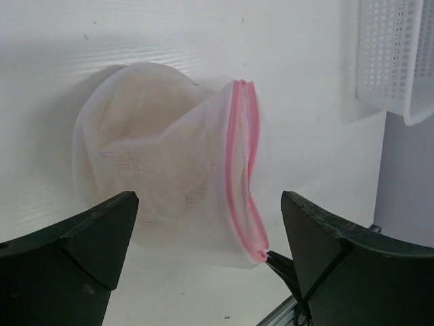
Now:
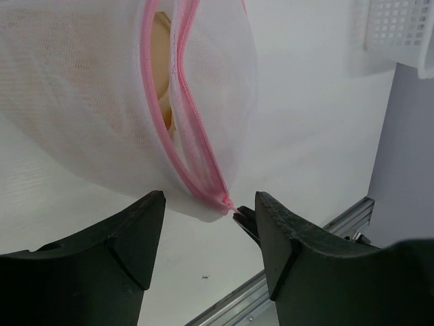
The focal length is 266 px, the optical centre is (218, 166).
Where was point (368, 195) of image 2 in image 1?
[374, 223]
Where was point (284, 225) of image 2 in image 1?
on the gripper
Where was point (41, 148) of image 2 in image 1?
hidden
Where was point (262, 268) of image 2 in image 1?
[279, 304]
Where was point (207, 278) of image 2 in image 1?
[229, 318]
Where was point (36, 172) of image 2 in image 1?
hidden
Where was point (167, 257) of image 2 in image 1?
[194, 302]
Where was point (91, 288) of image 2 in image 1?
on the gripper
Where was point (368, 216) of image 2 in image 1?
hidden
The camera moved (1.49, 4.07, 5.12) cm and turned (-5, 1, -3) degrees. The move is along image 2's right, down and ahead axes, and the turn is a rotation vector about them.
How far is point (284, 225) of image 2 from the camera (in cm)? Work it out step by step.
Match in image 1: it moves with the camera, so can't triangulate
Depth: about 9.3 cm
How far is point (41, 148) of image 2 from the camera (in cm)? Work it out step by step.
Match in image 1: hidden, so can't triangulate
Depth: about 21.4 cm
